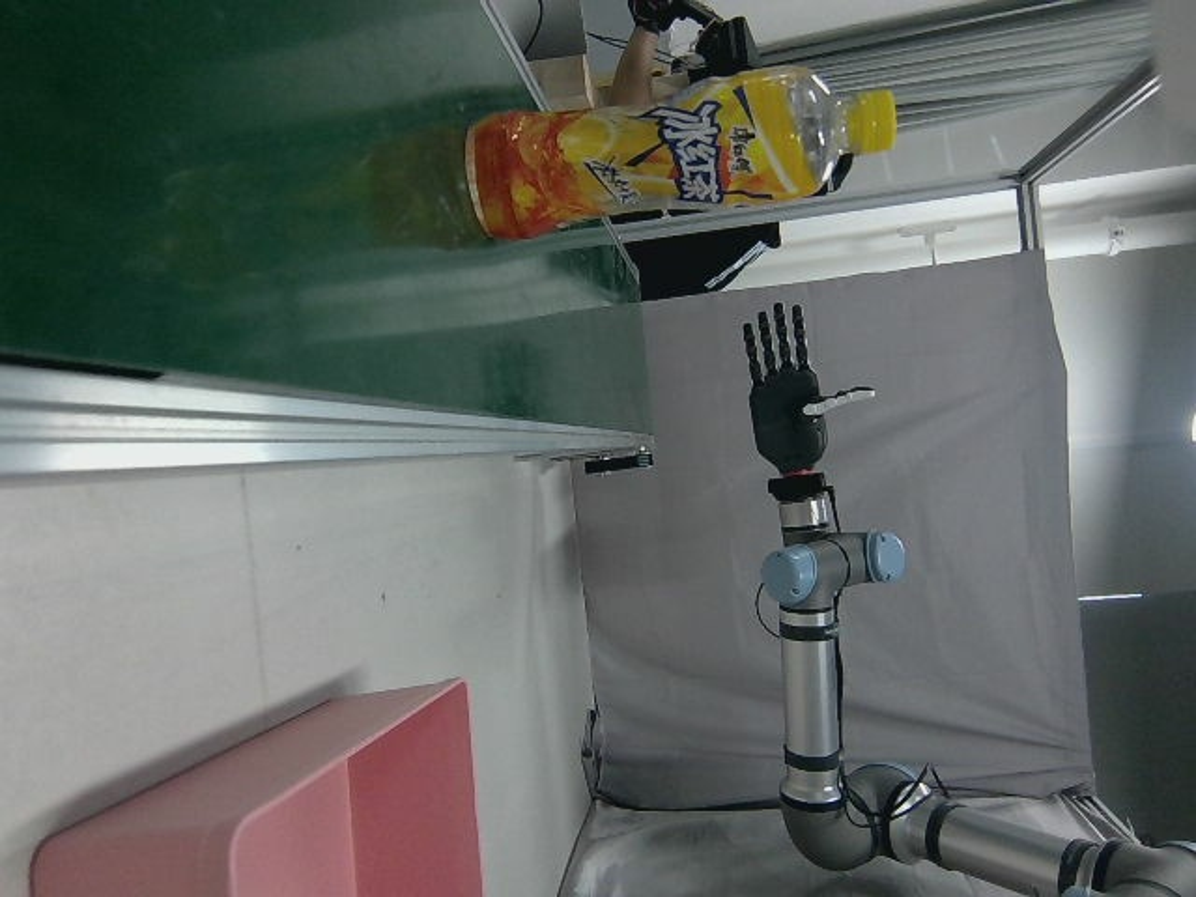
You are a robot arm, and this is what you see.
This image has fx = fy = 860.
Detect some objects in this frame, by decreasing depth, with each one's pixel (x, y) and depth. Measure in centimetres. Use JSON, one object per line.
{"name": "gray curtain", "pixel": [968, 666], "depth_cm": 162.0}
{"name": "pink plastic bin", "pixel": [372, 795], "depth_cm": 66.9}
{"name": "yellow drink bottle", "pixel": [761, 135], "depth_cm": 41.8}

